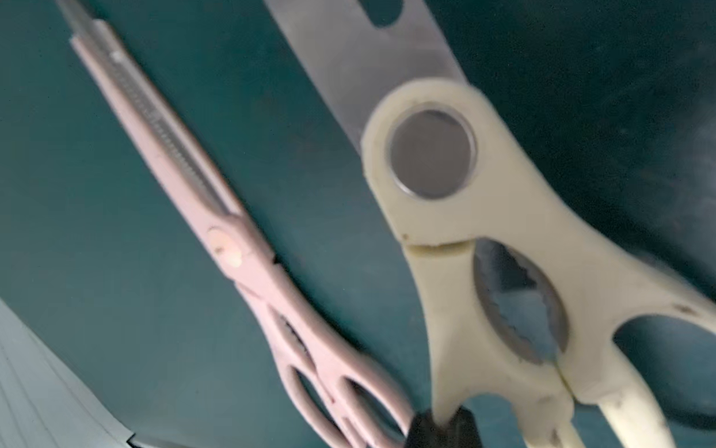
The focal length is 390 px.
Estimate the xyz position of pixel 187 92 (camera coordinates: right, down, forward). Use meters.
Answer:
(-0.054, -0.040, 0.137)

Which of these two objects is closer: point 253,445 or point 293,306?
point 293,306

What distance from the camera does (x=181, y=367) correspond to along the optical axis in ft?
0.904

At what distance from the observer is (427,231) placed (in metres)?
0.076

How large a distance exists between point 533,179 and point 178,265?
0.179 metres

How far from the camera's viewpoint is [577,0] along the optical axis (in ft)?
0.219

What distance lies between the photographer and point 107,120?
170mm

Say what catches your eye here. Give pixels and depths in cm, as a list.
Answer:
- cream shears [551,301]: 8.0 cm

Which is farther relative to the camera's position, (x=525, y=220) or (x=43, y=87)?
(x=43, y=87)

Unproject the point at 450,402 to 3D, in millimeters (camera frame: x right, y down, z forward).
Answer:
(21, 38, 85)

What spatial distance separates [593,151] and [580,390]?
0.050 m

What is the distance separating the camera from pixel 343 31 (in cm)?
8.9

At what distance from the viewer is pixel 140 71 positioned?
0.471 feet

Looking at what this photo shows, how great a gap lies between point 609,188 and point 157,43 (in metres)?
0.137

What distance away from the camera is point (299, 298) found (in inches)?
6.13

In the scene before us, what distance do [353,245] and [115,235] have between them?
14.9 centimetres

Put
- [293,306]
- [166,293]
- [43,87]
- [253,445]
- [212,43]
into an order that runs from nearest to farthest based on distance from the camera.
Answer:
[212,43], [293,306], [43,87], [166,293], [253,445]

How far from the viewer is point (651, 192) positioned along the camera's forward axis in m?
0.074
